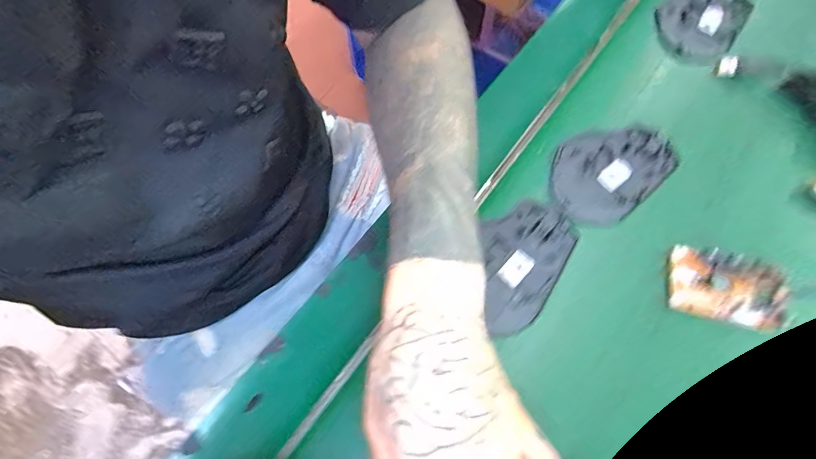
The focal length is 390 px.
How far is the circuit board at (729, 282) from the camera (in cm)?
27.6
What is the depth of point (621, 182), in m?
0.310
